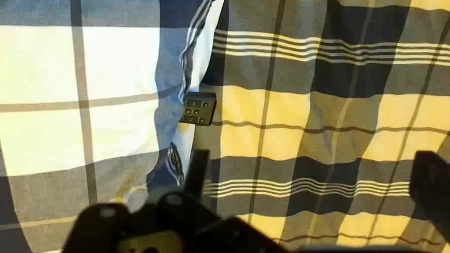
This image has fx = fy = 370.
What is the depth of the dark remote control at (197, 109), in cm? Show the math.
Physical span ≈ 4.8 cm
Edge pixels: (196, 124), (200, 92)
Span in pixels = √((200 - 196)² + (124 - 92)²) = 32 px
Distance = focal length · physical span / span in pixels = 370 · 4.8 / 32 = 55.5 cm
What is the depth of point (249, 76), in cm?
61.4
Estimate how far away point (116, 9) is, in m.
0.374
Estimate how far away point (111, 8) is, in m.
0.372
